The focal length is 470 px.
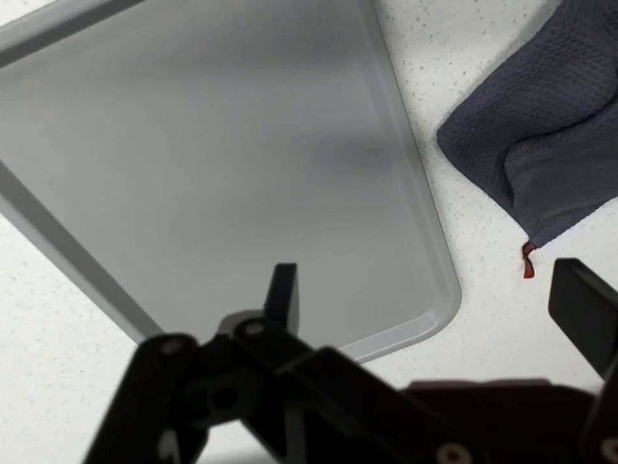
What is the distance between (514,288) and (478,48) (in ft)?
0.86

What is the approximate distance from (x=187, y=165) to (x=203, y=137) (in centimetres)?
2.7

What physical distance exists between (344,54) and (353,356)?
1.050 ft

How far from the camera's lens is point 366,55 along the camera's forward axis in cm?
32.4

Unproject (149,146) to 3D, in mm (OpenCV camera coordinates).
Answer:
(-115, -62, 351)

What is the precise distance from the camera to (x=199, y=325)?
1.525 ft

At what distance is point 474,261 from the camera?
457 millimetres

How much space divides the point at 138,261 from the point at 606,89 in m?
0.40

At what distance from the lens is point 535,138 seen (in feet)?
1.21

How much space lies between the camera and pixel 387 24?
1.032ft

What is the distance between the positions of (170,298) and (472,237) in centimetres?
28.6

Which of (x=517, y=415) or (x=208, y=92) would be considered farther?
(x=208, y=92)

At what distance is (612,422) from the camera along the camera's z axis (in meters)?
0.07

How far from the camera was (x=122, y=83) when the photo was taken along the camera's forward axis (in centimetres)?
32.3

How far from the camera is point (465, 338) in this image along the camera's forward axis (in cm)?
52.6

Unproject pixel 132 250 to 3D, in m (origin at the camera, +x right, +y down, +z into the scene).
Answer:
(-0.147, 0.015, 0.405)

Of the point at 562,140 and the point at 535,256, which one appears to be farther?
the point at 535,256

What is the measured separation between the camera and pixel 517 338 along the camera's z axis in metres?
0.53

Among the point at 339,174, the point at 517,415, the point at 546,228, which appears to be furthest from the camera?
the point at 546,228

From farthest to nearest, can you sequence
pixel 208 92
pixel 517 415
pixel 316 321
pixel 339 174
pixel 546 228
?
pixel 316 321
pixel 546 228
pixel 339 174
pixel 208 92
pixel 517 415

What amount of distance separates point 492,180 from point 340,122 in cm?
14.0

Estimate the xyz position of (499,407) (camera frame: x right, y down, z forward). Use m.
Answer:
(0.037, 0.034, 0.090)

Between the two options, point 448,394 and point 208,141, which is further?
point 208,141
